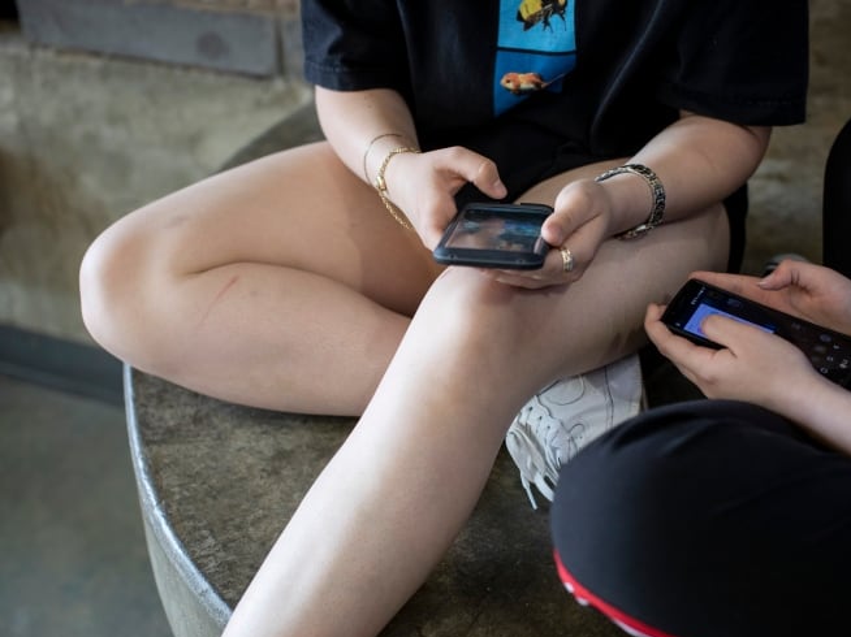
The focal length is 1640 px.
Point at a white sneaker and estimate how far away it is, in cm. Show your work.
Position in the image: (571, 420)
Endpoints: (518, 466), (639, 362)
Apparent size = sqrt((639 - 518)^2 + (466 - 362)^2) = 160 px
Physical size ≈ 12.8 cm
Distance = focal length * physical size / apparent size = 1640 * 12.8 / 160 = 131.2 cm
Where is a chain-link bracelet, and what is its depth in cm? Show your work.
Position in the image: (384, 186)
Endpoints: (391, 150), (402, 226)
Apparent size = sqrt((402 - 391)^2 + (226 - 150)^2) = 77 px
Physical size ≈ 6.4 cm
Distance = focal length * physical size / apparent size = 1640 * 6.4 / 77 = 136.3 cm
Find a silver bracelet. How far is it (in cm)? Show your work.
Position in the image: (655, 198)
Endpoints: (633, 164), (651, 229)
Apparent size = sqrt((651 - 633)^2 + (229 - 164)^2) = 67 px
Physical size ≈ 5.2 cm
Distance = focal length * physical size / apparent size = 1640 * 5.2 / 67 = 127.3 cm
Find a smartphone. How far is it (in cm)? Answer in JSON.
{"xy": [767, 319], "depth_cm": 124.1}
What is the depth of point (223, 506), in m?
1.346
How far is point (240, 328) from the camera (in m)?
1.339
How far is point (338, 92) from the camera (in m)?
1.400
